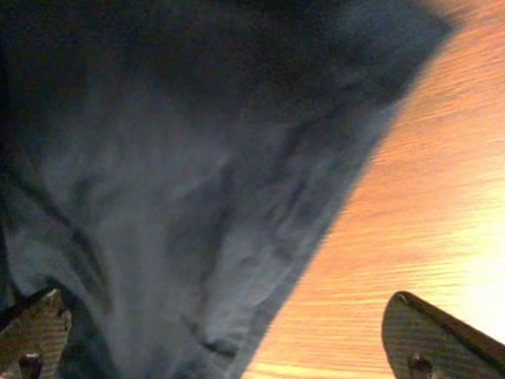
<question>how far left or right do the fingers have to go to be in line with the grey-olive fabric garment at 203,89
Roughly is fine.</question>
<answer>To line the gripper up with the grey-olive fabric garment at 203,89, it needs to move 1 centimeter left.</answer>
<question>From the tips of the fingers, how far forward along the approach axis is the grey-olive fabric garment at 203,89? Roughly is fine.</question>
<answer>Ignoring sideways offset, the grey-olive fabric garment at 203,89 is ahead of the fingertips along the gripper's pointing direction by 11 centimeters.</answer>
